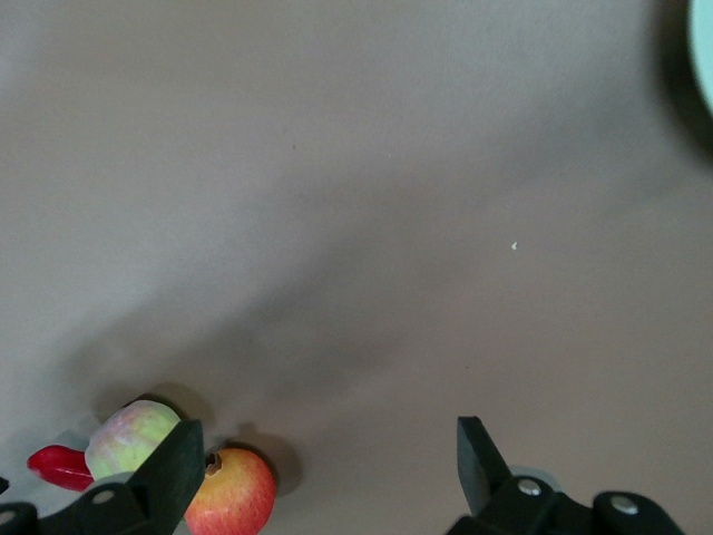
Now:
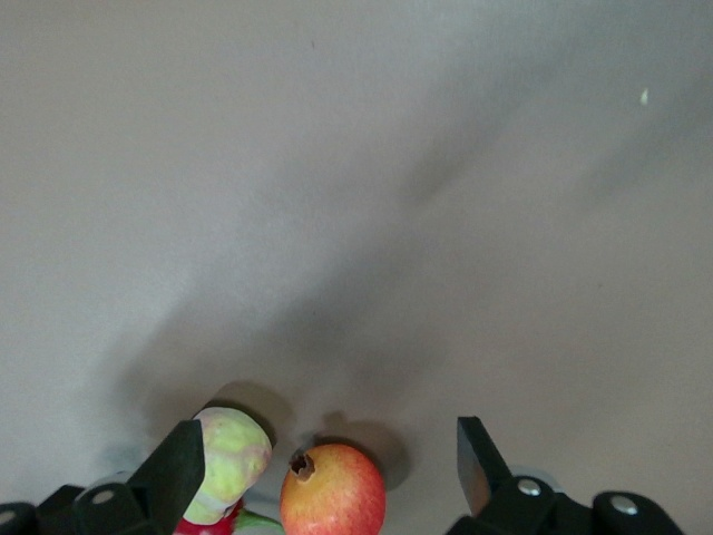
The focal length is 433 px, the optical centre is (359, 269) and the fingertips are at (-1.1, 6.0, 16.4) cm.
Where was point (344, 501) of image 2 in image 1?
[239, 497]
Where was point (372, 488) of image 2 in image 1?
[264, 491]
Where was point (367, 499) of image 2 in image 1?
[258, 499]
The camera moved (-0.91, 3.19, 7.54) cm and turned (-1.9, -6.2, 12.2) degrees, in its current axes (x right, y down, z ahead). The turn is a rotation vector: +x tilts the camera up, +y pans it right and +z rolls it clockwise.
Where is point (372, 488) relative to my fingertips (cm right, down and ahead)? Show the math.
Same point in image 1: (264, 491)
Lens distortion: small, but the parallax is too slight for a reliable depth
Depth by eye ≈ 29.9 cm
Right of the camera ≈ 0.9 cm
Down from the camera ≈ 15.3 cm
From the fingertips = (right, down, depth) − fingertips = (0.9, 15.3, 29.9) − (-1.1, 6.0, 16.4) = (2.0, 9.3, 13.5) cm
Between the fingers? no
